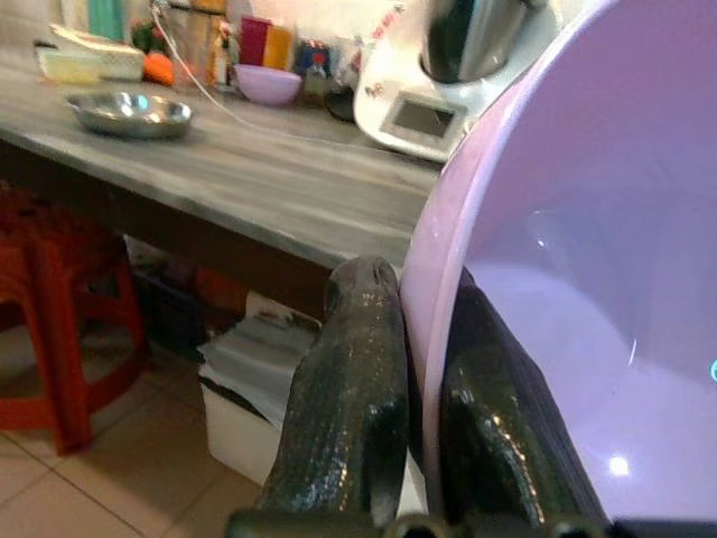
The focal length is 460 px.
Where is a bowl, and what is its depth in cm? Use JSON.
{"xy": [264, 84], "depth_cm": 91.2}
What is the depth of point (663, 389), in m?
0.14
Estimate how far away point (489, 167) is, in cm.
6.0
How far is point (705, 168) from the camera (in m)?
0.12
